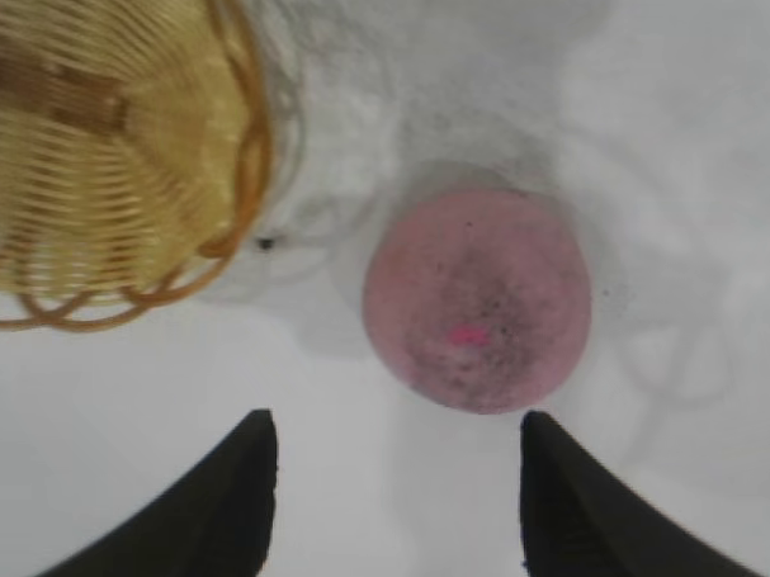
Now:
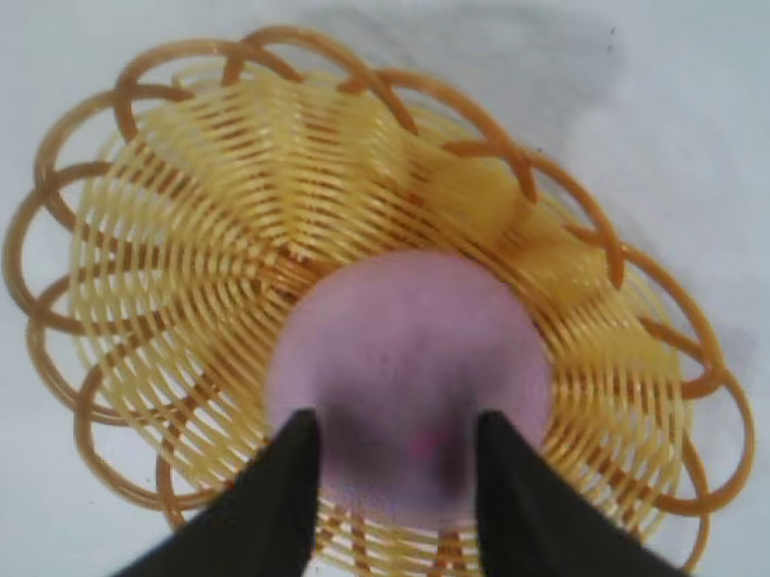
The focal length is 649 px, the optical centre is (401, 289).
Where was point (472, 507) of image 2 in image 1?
on the gripper
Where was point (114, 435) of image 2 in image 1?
out of view
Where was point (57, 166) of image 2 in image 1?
out of view
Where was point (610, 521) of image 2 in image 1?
on the gripper
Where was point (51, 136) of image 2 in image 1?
out of view
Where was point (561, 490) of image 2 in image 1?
on the gripper
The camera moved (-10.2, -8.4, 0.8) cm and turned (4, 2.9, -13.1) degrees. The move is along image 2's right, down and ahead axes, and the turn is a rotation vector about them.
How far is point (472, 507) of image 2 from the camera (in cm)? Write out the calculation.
Same point in image 1: it moves with the camera, so can't triangulate
Depth ≈ 12.6 cm
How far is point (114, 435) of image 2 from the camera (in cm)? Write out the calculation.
Same point in image 1: out of view, so can't triangulate
Depth ≈ 19.8 cm
